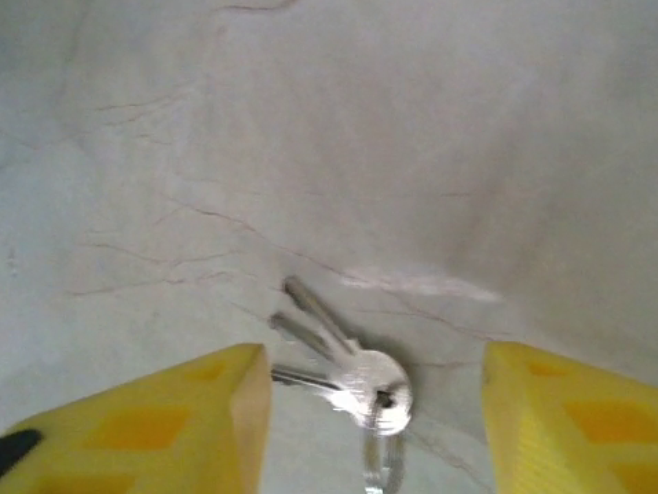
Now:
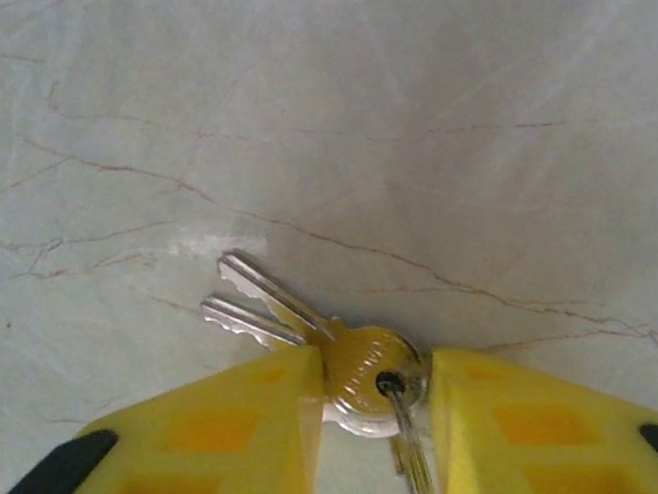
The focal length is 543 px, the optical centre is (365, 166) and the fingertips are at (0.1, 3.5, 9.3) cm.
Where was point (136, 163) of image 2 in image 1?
[221, 210]
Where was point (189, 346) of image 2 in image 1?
[256, 341]
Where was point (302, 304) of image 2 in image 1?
[333, 323]
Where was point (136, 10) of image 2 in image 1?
[217, 114]
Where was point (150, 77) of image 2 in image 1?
[226, 155]
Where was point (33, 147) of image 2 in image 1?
[167, 198]
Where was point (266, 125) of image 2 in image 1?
[290, 188]
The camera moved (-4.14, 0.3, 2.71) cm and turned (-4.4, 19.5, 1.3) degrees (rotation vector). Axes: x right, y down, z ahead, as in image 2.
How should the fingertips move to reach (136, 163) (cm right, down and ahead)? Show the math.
Same point in image 1: (221, 210)
Lens distortion: small
Without the rotation = (221, 210) rotated by (4.4, -19.5, -1.3) degrees = (-4, 178)
Parallax in x = -4 − 136 = -140 px
Pixels from centre = -4 − 365 = -369 px
Depth = (focal length × move right − pixels from centre × move ahead) ÷ parallax = (543 × (-4.14) − (-369) × 2.71) ÷ (-140) = (-2248.02 − (-999.99)) ÷ (-140) = -1248.03 ÷ (-140) = 8.9 cm
Right of the camera = (x − centre x) × depth ÷ focal length = (136 − 365) × 8.9 ÷ 543 = -3.8 cm
Down from the camera = (y − centre y) × depth ÷ focal length = (163 − 166) × 8.9 ÷ 543 = 0.0 cm
Offset = (right, down, depth) − fingertips = (-3.8, 0.0, 8.9) − (0.1, 3.5, 9.3) = (-3.9, -3.5, -0.4) cm
If I closed now, would that point be between the fingertips? no
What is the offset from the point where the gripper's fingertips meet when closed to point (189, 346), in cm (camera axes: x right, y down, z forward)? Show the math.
Same point in image 1: (256, 341)
Lens distortion: small
Without the rotation = (256, 341) rotated by (4.4, -19.5, -1.3) degrees = (50, 321)
Parallax in x = 50 − 189 = -139 px
Pixels from centre = 50 − 365 = -315 px
Depth = (focal length × move right − pixels from centre × move ahead) ÷ parallax = (543 × (-4.14) − (-315) × 2.71) ÷ (-139) = (-2248.02 − (-853.65)) ÷ (-139) = -1394.37 ÷ (-139) = 10.0 cm
Right of the camera = (x − centre x) × depth ÷ focal length = (189 − 365) × 10.0 ÷ 543 = -3.2 cm
Down from the camera = (y − centre y) × depth ÷ focal length = (346 − 166) × 10.0 ÷ 543 = 3.3 cm
Offset = (right, down, depth) − fingertips = (-3.2, 3.3, 10.0) − (0.1, 3.5, 9.3) = (-3.3, -0.2, 0.7) cm
If I closed now, would that point be between the fingertips? maybe
